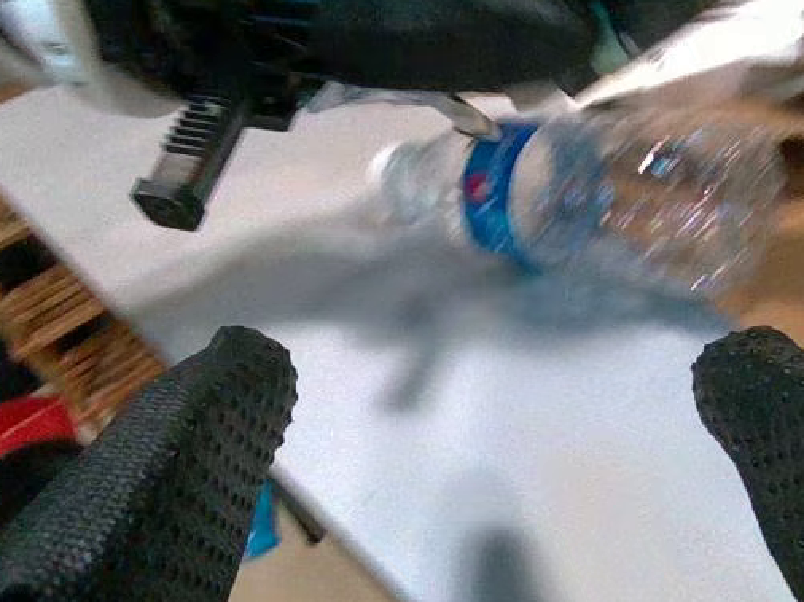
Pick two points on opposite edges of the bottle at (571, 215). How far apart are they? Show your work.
True size ≈ 4.9 cm
Edge pixels: (565, 272), (584, 114)
Apparent size = √((584 - 565)² + (272 - 114)²) = 159 px
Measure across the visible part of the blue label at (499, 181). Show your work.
True size ≈ 4.1 cm
Edge pixels: (497, 252), (501, 125)
Apparent size = √((501 - 497)² + (252 - 125)²) = 127 px
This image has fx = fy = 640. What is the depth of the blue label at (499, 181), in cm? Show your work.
Depth = focal length · true size / apparent size = 640 · 4.1 / 127 = 20.7 cm
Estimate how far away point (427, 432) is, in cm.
18.2
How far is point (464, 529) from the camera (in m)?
0.16
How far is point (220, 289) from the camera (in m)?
0.26
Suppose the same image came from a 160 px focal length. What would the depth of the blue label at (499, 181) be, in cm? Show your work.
Depth = focal length · true size / apparent size = 160 · 4.1 / 127 = 5.2 cm
